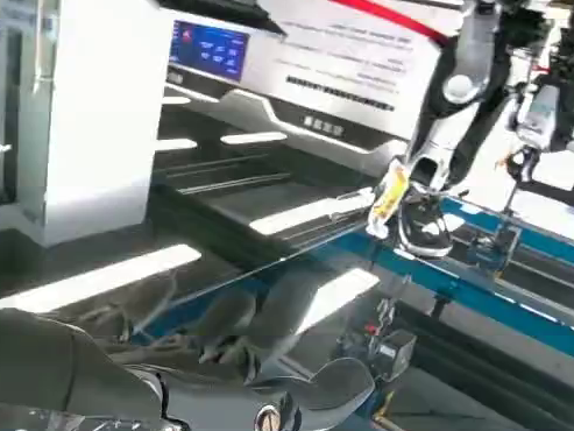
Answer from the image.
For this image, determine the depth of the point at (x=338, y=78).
Maybe 312.8 inches.

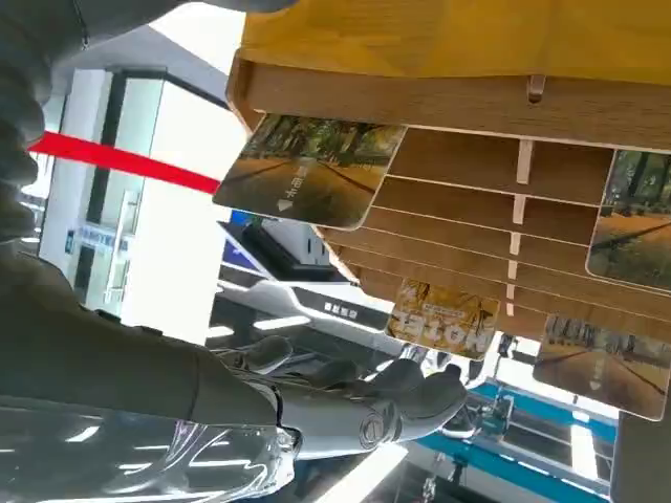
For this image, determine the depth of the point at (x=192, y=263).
Maybe 149.3 inches.

